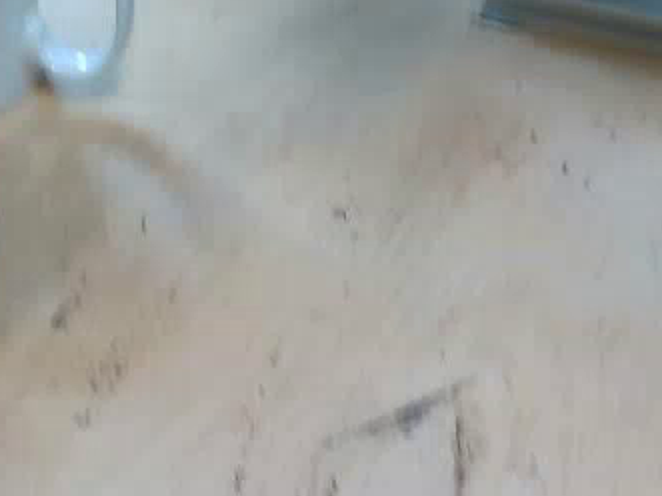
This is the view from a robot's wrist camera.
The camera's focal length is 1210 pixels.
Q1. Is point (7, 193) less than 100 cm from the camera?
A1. yes

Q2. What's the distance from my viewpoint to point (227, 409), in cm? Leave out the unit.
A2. 38

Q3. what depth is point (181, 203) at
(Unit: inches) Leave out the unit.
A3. 18

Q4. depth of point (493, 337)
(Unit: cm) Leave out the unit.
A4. 42

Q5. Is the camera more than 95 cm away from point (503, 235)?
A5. no

